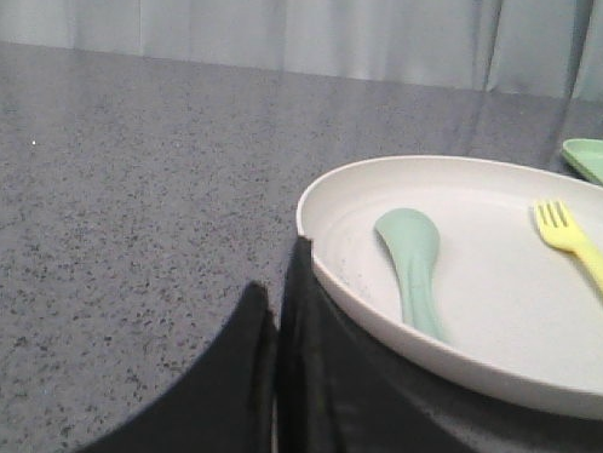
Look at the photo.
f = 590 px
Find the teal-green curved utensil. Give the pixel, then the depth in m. (415, 270), 0.300 metres
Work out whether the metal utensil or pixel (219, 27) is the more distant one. I can't answer that: there isn't a metal utensil in the photo.
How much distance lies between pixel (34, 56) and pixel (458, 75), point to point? 0.520 metres
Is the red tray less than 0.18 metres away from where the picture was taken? I can't answer that: there isn't a red tray in the photo.
